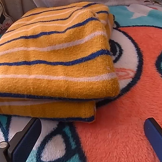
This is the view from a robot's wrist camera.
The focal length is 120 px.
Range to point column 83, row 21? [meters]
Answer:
Approximately 0.122 m.
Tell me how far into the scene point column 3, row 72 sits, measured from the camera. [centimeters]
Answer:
About 11.9 cm from the camera.
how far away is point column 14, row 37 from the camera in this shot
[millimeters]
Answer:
Somewhere near 152 mm.
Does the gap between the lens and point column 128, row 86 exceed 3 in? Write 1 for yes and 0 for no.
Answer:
1
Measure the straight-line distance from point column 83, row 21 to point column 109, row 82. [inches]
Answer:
About 2.9 in.
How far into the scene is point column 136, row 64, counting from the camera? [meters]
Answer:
Around 0.152 m.
